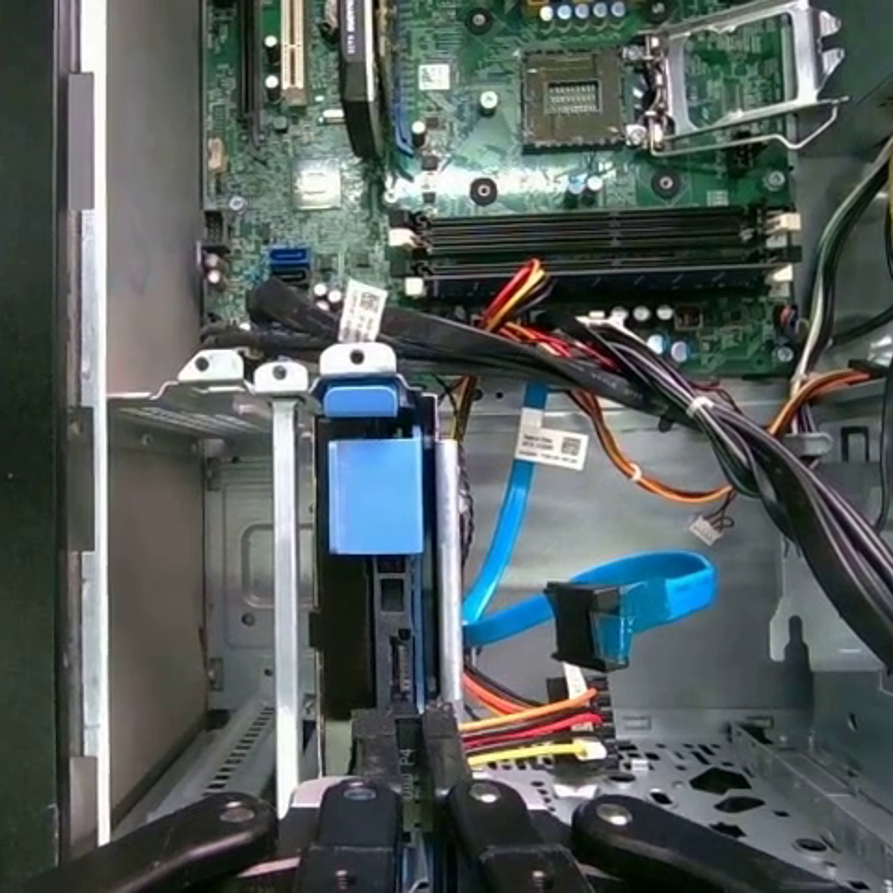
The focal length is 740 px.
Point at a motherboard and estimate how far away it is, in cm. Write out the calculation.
Pixel: (406, 147)
Opposite edges: (205, 187), (789, 187)
Size in the image = 789 - 205 = 584 px
Actual size: about 24.3 cm
Depth = focal length * actual size / size in the image = 740 * 24.3 / 584 = 30.8 cm
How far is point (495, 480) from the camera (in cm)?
31.9
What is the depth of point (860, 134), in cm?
29.0
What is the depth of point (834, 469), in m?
0.260
